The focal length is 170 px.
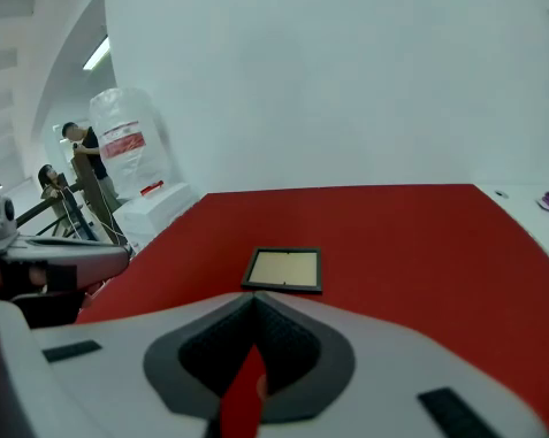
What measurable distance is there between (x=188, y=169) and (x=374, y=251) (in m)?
0.829

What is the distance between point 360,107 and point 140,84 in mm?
994

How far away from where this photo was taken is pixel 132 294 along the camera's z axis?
32.8 cm

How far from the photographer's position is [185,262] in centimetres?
41.4

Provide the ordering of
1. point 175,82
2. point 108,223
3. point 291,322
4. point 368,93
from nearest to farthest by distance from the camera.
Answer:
point 291,322 → point 368,93 → point 175,82 → point 108,223

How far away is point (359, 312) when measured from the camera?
0.849 feet

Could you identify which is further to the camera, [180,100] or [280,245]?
[180,100]

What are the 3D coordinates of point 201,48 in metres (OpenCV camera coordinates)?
(-0.257, -0.655, 0.453)

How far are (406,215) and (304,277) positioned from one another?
1.135 ft

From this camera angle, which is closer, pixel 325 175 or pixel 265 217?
pixel 265 217

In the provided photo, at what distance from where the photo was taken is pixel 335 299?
287 millimetres

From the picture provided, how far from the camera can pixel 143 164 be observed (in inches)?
21.52

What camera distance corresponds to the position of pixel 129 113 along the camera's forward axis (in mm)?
450

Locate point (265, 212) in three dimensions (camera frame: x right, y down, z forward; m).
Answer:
(-0.030, -0.023, 0.577)

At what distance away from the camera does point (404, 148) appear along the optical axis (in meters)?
0.504

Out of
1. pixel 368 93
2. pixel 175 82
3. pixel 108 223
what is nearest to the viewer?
pixel 368 93

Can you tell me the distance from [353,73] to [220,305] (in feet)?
2.186

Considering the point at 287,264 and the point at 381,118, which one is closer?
the point at 287,264

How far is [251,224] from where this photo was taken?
524mm

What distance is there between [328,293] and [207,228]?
1.355ft

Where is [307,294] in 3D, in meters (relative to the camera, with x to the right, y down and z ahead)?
(0.062, 0.136, 0.302)

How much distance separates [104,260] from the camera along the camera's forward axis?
3.99 inches

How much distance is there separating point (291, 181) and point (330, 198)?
178 millimetres
